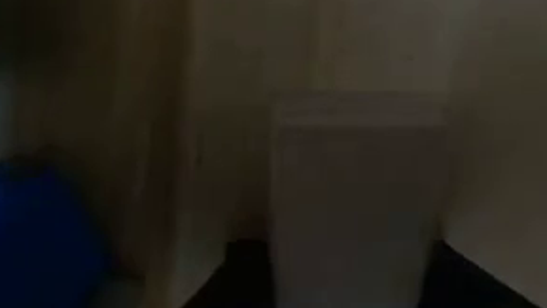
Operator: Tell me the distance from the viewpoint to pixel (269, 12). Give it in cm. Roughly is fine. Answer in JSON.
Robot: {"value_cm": 9}
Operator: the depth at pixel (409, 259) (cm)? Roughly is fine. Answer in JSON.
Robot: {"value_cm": 9}
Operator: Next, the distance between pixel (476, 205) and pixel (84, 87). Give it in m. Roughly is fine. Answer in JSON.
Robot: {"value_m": 0.07}
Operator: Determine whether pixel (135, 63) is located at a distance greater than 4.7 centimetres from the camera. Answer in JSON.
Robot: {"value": true}
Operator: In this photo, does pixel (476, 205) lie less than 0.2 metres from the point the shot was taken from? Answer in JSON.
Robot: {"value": true}
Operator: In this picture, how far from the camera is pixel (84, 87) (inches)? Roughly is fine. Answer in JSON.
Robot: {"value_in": 4}
